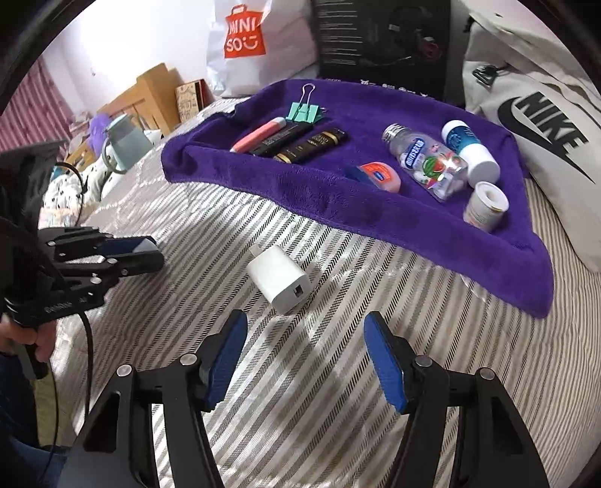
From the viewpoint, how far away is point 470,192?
16.2 cm

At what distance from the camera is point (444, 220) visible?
0.377 feet

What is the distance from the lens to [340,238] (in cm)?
16.2

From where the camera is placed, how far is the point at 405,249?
0.15 m

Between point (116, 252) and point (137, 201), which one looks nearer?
point (116, 252)

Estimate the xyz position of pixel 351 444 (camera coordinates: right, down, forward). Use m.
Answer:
(0.024, 0.101, 0.091)

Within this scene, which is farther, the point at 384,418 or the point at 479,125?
the point at 479,125

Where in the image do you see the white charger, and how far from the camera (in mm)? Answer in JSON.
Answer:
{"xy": [280, 277], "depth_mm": 123}

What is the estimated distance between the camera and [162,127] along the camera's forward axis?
689 mm

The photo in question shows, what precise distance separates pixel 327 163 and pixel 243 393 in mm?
195

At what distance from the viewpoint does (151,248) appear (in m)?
0.17

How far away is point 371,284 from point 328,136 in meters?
0.16

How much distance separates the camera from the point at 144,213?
22.1 centimetres

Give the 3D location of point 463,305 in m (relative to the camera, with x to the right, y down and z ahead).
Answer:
(0.102, 0.032, 0.121)

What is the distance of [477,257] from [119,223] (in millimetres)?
363

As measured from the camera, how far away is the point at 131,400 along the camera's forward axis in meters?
0.05

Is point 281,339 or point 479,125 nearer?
point 281,339

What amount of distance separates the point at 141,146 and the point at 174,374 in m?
0.72
